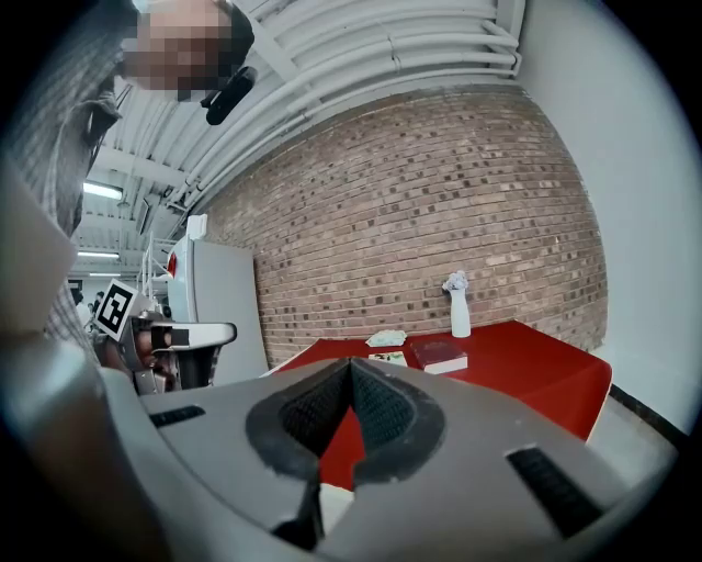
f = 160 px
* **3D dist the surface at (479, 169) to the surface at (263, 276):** 171.2 centimeters.
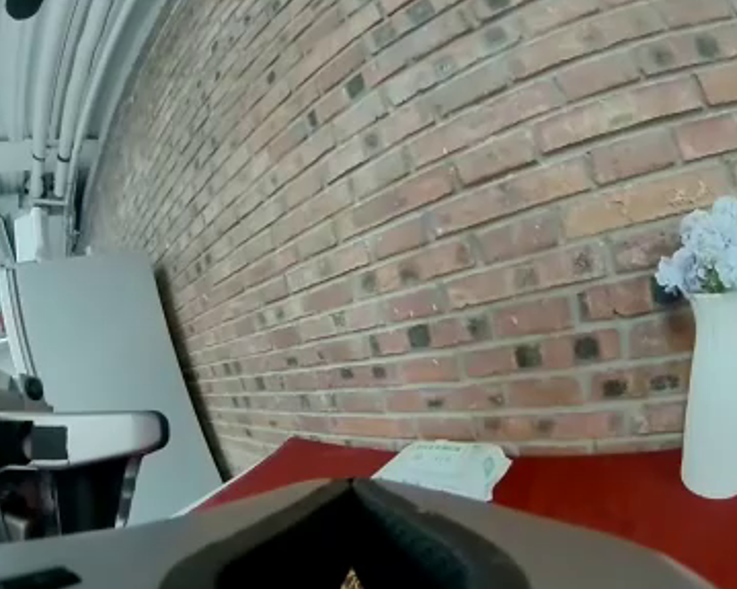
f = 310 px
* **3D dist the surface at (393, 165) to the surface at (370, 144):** 6.1 centimeters.
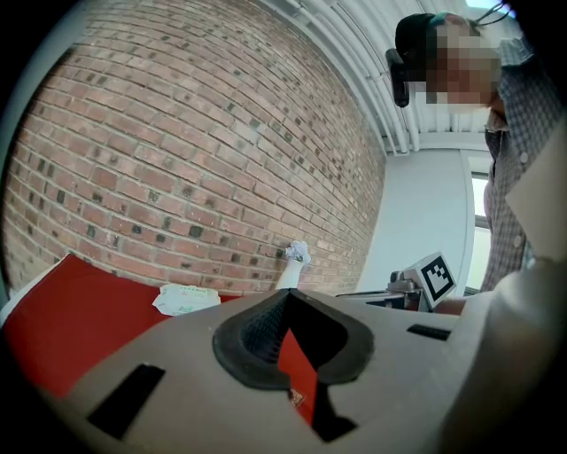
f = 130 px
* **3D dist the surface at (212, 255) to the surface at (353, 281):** 142.9 centimeters.
